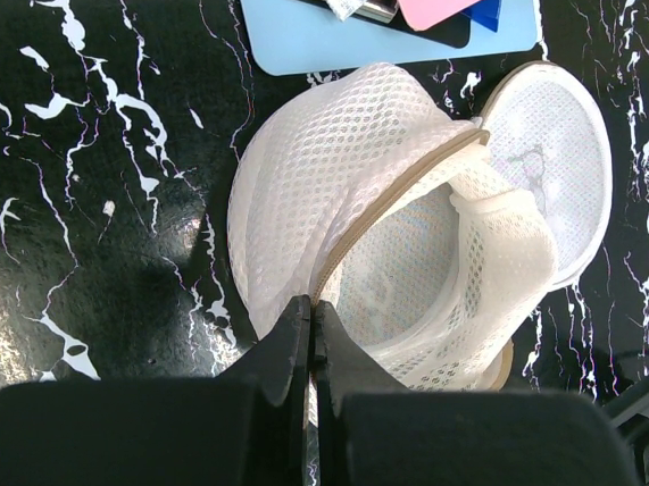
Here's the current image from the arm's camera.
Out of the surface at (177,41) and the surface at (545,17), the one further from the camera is the surface at (545,17).
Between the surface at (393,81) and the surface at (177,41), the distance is 10.7 cm.
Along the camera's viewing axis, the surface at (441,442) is 3.2 cm out.
